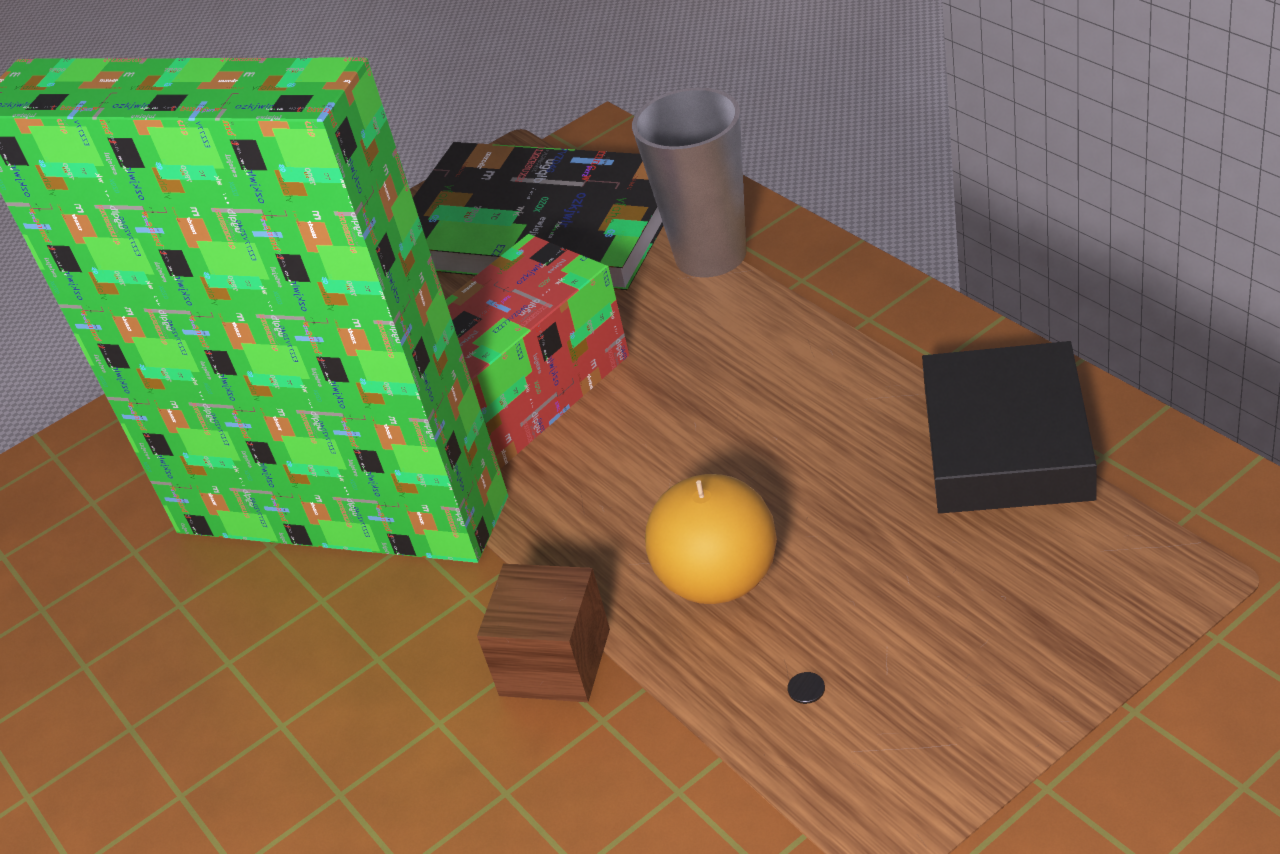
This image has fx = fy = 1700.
Looking through the camera, the cup at 696,176 is about 1026mm away.
Looking through the camera, the surface at 701,231 is about 1059mm away.
Looking through the camera, the surface at 556,622 is about 831mm away.
Looking through the camera, the surface at 113,372 is about 908mm away.
Looking through the camera, the coin at 806,687 is about 833mm away.
